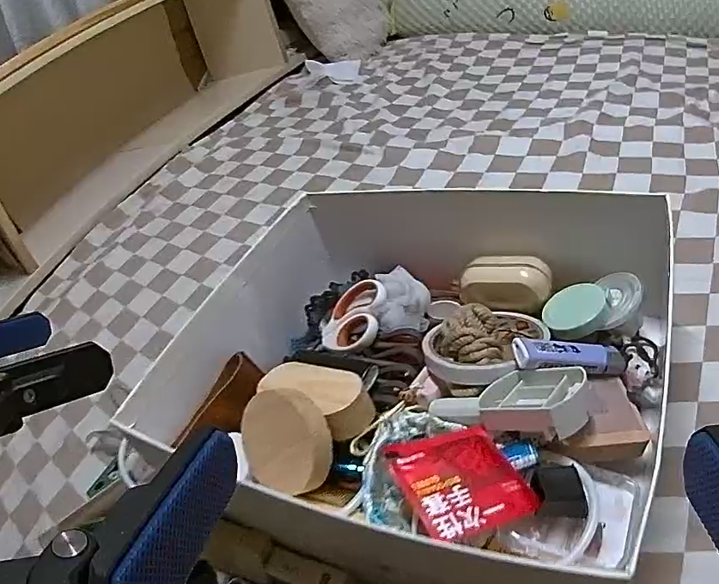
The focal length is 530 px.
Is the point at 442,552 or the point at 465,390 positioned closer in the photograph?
the point at 442,552

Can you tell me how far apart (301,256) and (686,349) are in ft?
1.069

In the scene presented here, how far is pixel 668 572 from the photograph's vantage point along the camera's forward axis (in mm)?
229

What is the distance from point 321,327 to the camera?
1.435 feet

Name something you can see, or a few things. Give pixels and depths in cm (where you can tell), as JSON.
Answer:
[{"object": "red packet", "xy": [462, 485], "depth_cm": 24.9}, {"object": "wooden shelf", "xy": [114, 99], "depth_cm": 99.3}, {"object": "white open box", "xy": [655, 305]}]

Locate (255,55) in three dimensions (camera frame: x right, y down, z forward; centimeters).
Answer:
(-24.9, -51.7, 108.5)

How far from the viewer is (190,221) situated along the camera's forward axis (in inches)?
27.80

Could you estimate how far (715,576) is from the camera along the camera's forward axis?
0.213 meters

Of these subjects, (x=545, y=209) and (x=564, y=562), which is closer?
(x=564, y=562)

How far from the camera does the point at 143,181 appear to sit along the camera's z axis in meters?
0.833

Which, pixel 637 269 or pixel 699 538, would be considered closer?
pixel 699 538

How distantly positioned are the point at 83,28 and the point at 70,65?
0.276 meters

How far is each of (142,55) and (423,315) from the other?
98.5cm

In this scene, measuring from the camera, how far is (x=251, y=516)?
28.7 cm

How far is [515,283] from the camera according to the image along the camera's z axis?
1.221 ft

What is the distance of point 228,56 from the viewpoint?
1122mm

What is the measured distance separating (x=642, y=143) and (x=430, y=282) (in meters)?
0.329

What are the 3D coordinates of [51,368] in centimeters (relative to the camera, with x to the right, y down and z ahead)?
(-11.1, 2.7, 16.5)
